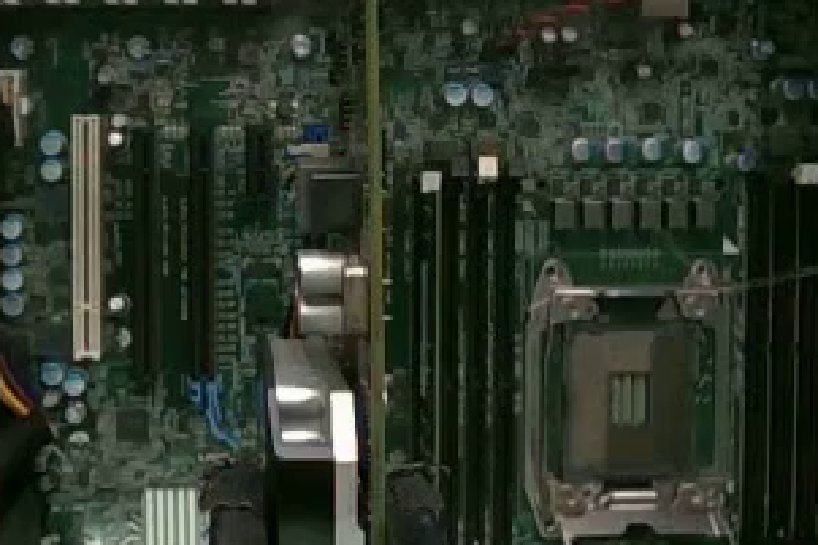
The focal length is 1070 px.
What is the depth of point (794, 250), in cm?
39.0
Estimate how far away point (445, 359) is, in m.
0.387
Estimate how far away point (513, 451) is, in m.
0.389
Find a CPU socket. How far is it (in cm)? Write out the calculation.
Position in the image: (627, 410)
Opposite edges: (627, 288), (627, 527)
Span in pixels = 527 − 288 = 239 px
Real span ≈ 8.6 cm
Depth = focal length × real span / span in pixels = 1070 × 8.6 / 239 = 38.5 cm
